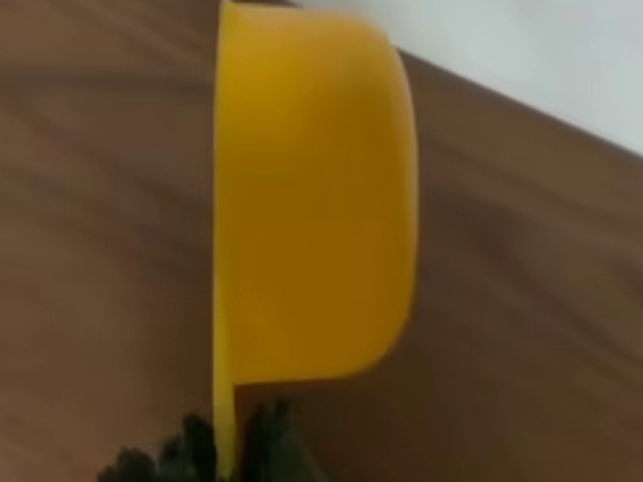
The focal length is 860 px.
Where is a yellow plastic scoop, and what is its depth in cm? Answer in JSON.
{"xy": [314, 146], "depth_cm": 10.2}
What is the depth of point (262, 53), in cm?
10.8
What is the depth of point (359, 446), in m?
0.329
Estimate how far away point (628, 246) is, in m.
0.414
